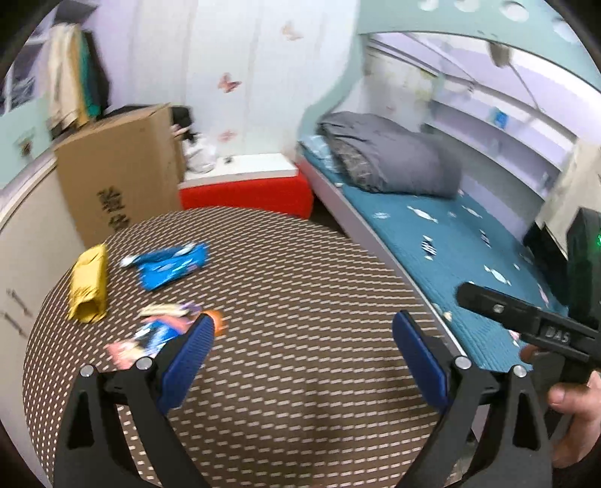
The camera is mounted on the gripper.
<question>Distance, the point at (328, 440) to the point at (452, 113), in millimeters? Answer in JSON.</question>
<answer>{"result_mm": 2120}</answer>
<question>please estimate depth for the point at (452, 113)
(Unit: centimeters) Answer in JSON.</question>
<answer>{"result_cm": 133.3}</answer>
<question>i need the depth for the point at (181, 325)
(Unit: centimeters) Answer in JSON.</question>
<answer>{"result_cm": 20.0}</answer>
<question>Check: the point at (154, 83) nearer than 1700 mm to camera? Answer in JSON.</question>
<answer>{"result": true}</answer>
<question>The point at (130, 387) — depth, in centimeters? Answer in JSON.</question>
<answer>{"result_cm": 4.9}</answer>
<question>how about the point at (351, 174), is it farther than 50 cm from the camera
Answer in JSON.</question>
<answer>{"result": true}</answer>
